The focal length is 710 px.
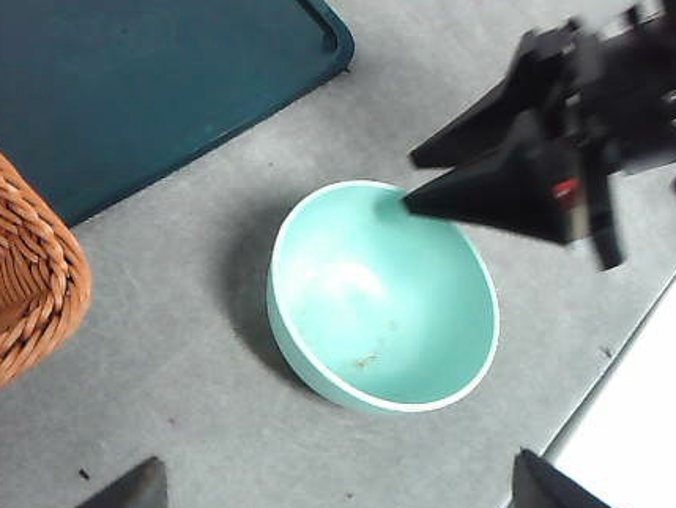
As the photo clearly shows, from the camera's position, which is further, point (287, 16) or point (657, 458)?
point (287, 16)

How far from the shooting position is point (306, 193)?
0.42 metres

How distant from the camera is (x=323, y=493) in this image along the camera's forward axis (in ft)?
1.11

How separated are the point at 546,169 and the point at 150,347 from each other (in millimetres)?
198

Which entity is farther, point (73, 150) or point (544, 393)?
point (544, 393)

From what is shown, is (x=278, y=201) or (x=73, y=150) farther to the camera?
(x=278, y=201)

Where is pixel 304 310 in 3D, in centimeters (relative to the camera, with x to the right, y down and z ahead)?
(-1.8, 3.0, 38.1)

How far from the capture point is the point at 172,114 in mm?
401

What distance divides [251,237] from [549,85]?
0.553 feet

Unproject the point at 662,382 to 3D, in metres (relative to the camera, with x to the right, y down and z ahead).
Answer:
(0.210, 0.083, 0.459)

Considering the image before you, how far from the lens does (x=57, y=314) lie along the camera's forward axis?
10.43 inches

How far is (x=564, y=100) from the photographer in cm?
32.8

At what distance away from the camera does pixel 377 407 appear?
1.054ft

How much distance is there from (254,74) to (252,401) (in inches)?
7.96

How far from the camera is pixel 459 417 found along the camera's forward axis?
1.275 feet

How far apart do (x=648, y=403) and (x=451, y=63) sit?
10.58 inches

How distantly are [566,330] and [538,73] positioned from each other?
175 millimetres

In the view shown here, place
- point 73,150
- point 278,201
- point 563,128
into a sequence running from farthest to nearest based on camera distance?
1. point 278,201
2. point 73,150
3. point 563,128

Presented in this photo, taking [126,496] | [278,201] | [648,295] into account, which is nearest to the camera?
[126,496]

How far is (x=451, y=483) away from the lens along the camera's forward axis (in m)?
0.37

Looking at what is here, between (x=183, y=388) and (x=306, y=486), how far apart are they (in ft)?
0.24

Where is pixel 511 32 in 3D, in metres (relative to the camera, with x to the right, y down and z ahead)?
(0.136, -0.173, 0.574)

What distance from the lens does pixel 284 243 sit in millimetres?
348
